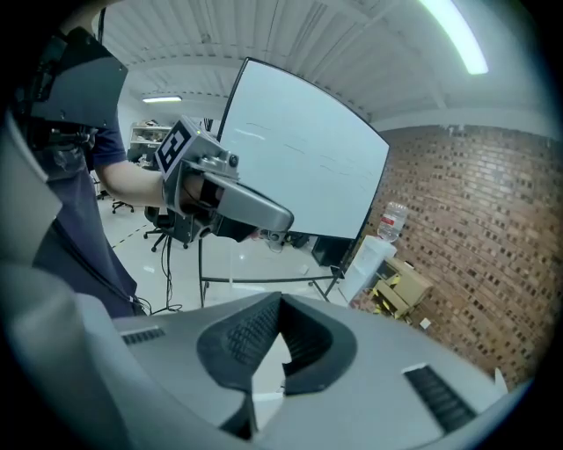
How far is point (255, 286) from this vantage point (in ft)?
4.508

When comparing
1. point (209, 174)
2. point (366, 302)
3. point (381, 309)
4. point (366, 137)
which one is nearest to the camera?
point (209, 174)

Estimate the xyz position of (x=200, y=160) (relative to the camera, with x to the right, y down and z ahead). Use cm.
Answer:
(-9.3, -7.2, 13.3)

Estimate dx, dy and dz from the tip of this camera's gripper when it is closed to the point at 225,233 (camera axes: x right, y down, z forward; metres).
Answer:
(-0.076, -0.036, 0.089)

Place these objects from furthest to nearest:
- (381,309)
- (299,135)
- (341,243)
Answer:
(341,243) > (381,309) > (299,135)

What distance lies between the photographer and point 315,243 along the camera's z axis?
2.348 m

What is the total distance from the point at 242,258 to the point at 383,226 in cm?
180.8

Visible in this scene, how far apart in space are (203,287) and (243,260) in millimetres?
677

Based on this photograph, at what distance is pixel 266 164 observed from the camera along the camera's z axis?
642 mm

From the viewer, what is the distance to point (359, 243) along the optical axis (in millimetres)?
1919

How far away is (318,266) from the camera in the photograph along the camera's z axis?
2.067 metres

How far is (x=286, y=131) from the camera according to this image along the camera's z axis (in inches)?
23.64

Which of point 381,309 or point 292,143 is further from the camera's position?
point 381,309

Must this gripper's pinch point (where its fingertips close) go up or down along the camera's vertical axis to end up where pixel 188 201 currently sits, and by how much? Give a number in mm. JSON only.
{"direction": "up", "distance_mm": 77}

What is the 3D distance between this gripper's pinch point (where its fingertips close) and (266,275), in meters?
1.616

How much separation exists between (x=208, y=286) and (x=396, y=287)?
1842mm

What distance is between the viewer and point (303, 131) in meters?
0.624

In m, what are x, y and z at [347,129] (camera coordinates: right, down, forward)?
(0.435, -0.592, 0.689)

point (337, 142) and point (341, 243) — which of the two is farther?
point (341, 243)

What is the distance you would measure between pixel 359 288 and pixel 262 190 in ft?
5.023

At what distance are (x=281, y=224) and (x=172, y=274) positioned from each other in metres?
1.564

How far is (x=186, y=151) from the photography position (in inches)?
4.43

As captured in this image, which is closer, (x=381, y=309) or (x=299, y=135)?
(x=299, y=135)

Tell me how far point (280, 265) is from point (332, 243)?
890 millimetres

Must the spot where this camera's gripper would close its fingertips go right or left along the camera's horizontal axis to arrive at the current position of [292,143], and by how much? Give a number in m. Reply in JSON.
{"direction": "right", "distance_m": 0.075}

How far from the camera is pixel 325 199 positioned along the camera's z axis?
0.829 metres

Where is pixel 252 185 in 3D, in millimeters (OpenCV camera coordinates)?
(-138, -189, 665)
